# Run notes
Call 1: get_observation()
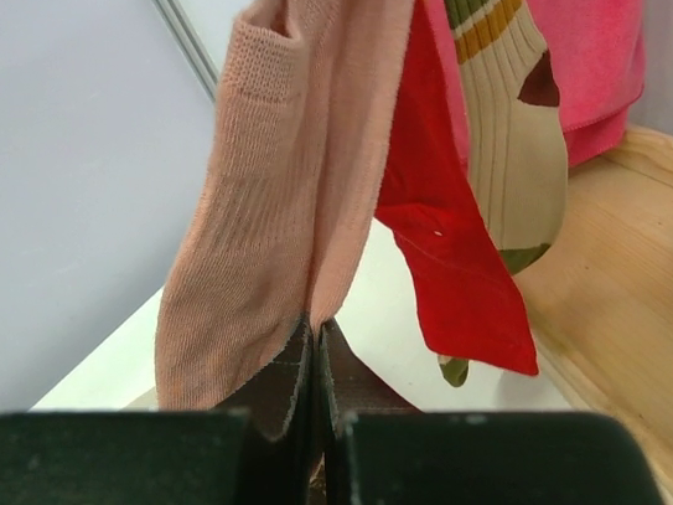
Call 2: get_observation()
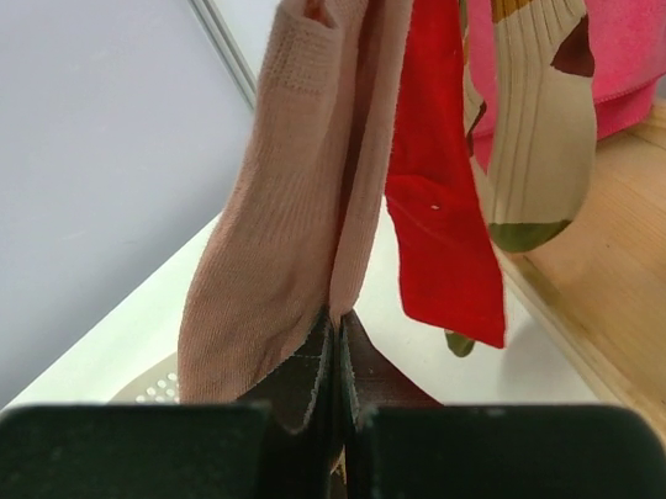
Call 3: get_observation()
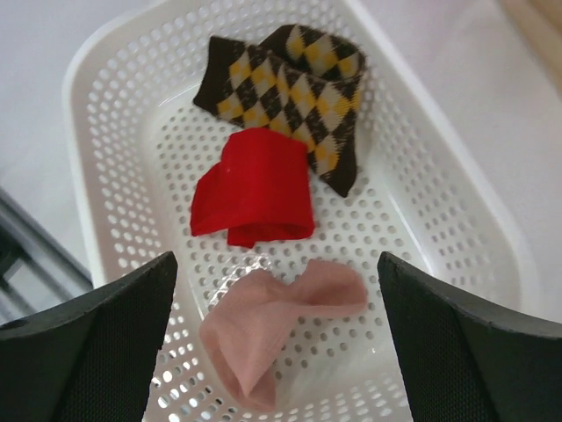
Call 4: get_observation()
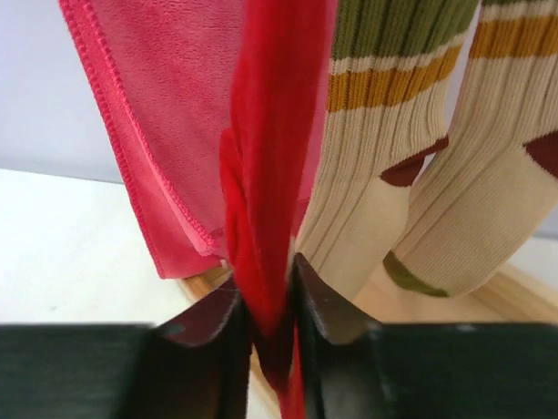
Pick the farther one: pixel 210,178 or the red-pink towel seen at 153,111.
Pixel 210,178 is further away.
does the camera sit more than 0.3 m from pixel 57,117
yes
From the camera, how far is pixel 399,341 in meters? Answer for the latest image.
About 0.035 m.
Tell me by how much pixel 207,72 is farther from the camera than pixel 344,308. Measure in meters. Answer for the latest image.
Close to 0.125 m.
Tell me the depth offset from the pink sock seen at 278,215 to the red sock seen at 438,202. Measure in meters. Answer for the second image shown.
The red sock seen at 438,202 is 0.105 m farther back.
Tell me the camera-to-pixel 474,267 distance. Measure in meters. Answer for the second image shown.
The depth is 0.246 m.
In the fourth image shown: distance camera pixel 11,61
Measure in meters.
It's about 0.450 m away.
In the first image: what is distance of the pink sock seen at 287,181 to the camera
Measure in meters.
The pink sock seen at 287,181 sits about 0.139 m away.
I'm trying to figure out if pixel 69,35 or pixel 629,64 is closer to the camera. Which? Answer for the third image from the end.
Pixel 629,64 is in front.
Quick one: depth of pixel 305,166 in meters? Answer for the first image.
Pixel 305,166 sits about 0.142 m away.
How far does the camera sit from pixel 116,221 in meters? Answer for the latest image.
Roughly 0.461 m.
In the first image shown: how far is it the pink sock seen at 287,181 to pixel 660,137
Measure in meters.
Close to 0.488 m.
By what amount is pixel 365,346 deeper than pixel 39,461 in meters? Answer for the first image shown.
Pixel 365,346 sits 0.474 m further back.
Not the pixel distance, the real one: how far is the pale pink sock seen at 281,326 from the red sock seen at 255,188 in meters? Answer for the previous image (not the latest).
0.097 m
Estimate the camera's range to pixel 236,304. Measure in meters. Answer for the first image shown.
Maybe 0.142 m.
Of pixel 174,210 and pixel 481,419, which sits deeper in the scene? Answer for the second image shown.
My answer is pixel 174,210.
